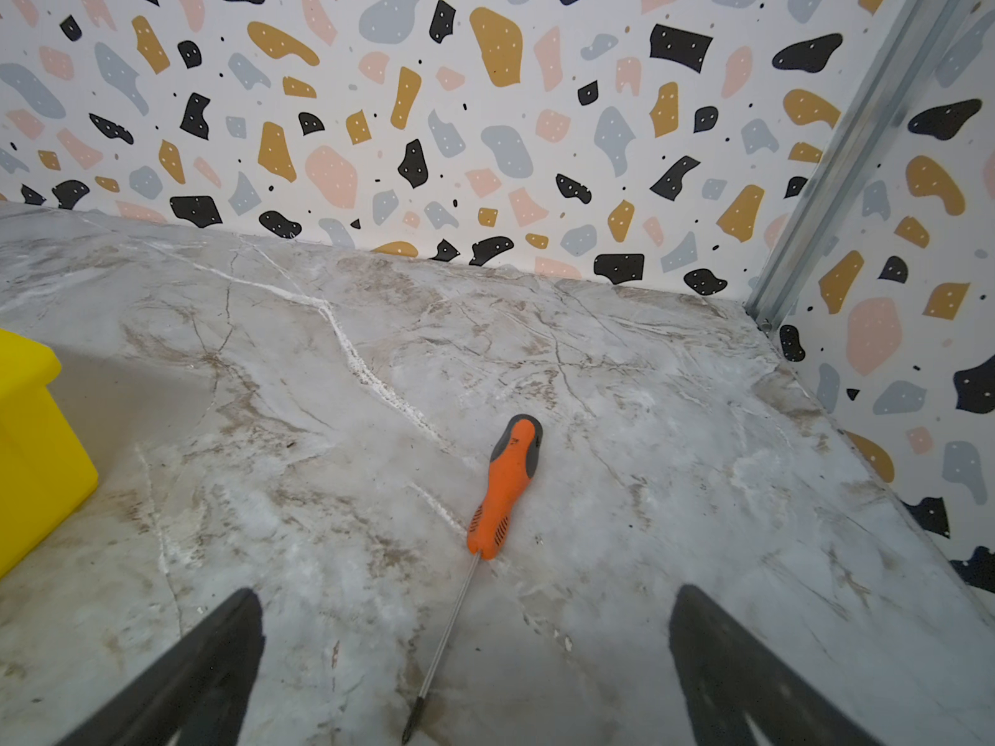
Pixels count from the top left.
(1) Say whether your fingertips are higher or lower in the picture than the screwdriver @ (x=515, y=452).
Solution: lower
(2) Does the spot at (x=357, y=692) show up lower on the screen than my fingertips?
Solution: yes
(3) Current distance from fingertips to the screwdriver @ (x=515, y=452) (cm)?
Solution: 13.7 cm
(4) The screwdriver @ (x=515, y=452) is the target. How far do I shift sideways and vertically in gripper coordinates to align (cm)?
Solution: 2.4 cm right / 5.2 cm down
